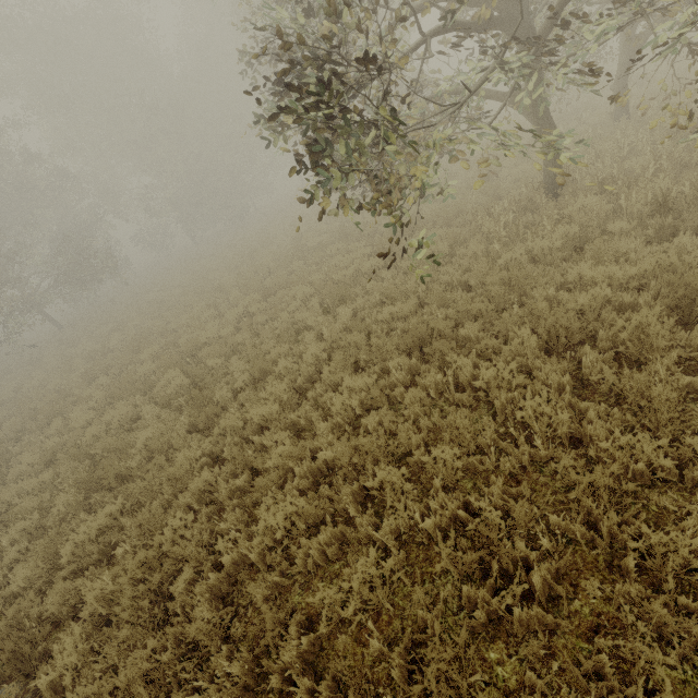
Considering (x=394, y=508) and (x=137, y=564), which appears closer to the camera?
(x=394, y=508)

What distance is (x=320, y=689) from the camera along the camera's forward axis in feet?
9.76

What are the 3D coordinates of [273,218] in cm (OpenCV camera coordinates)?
(-604, -1039, 2783)

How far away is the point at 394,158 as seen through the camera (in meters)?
4.55

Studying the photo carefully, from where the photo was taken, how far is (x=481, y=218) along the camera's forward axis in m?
9.07

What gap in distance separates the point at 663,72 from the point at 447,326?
17.0 metres

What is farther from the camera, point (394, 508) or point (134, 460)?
point (134, 460)

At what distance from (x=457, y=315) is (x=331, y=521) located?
4.65 metres

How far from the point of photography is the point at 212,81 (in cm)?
2908

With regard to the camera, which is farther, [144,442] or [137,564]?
[144,442]

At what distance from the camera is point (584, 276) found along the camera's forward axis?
5996mm

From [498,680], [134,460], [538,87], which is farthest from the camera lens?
[134,460]

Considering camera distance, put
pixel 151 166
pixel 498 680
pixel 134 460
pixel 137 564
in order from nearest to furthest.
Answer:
pixel 498 680, pixel 137 564, pixel 134 460, pixel 151 166

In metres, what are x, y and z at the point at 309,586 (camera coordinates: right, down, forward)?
(-0.46, 2.75, 4.05)

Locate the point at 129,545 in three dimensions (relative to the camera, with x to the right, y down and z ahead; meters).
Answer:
(-3.38, 3.03, 5.38)

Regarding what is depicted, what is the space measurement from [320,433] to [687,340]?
5112 millimetres

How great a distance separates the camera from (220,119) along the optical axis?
96.6ft

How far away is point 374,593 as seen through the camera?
11.5ft

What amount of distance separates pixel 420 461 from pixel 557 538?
66.2 inches

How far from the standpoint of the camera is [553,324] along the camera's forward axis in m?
5.14

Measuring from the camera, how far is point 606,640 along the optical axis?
2758mm

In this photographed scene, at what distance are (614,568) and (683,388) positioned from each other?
2.31m
